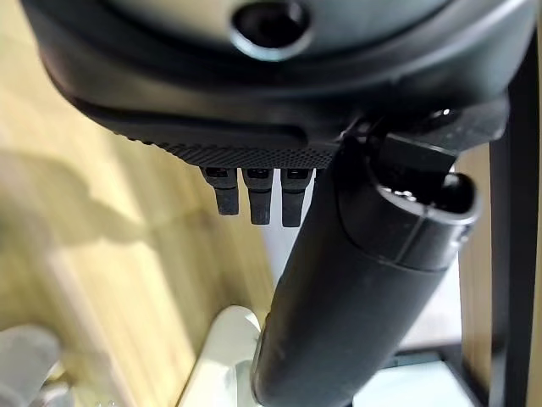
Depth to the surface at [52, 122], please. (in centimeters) around 20.2 cm
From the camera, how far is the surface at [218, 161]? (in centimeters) around 9.0 cm
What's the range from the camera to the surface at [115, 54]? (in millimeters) around 42 mm
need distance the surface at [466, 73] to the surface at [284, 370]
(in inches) around 3.8 in
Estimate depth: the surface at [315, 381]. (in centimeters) around 8.5 cm
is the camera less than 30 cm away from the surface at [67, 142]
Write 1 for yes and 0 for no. 1
